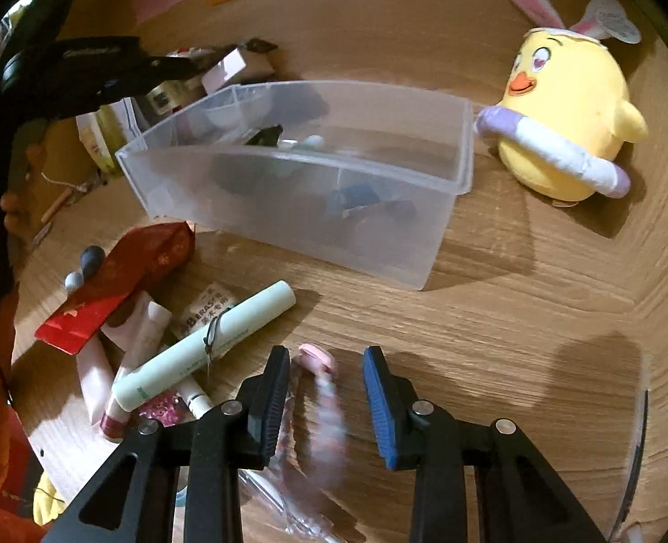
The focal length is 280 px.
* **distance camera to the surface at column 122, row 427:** 9.6 centimeters
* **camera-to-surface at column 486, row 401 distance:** 10.9 centimeters
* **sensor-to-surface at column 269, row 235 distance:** 17.7 centimeters
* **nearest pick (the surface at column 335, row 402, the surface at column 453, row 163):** the surface at column 335, row 402
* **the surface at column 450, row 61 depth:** 24.4 centimeters
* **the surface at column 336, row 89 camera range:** 22.2 centimeters
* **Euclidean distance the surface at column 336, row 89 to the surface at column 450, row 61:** 16.2 centimeters
